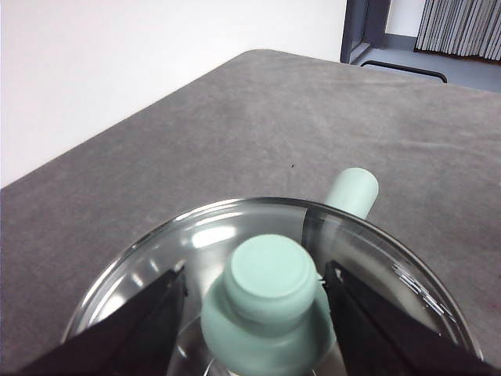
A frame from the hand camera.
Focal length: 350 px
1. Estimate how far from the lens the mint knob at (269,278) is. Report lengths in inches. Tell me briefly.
It's roughly 4 inches from the lens.
